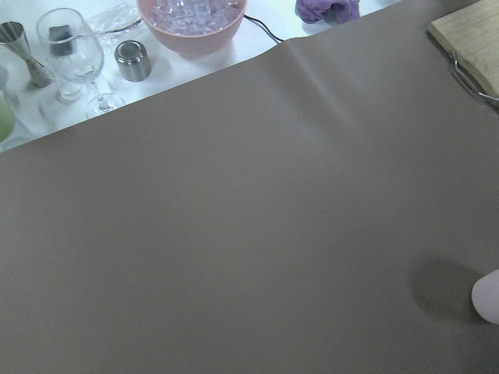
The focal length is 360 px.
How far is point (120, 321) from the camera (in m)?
0.434
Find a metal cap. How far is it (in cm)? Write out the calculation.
Position in the image: (130, 54)
Edge pixels: (118, 66), (146, 55)
Size in the image = sqrt((146 - 118)**2 + (66 - 55)**2) = 30 px
Actual size ~ 5.2 cm
Distance from the camera = focal length * actual size / size in the image = 360 * 5.2 / 30 = 62.4 cm
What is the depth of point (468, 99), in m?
0.571
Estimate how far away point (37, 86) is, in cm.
63.5
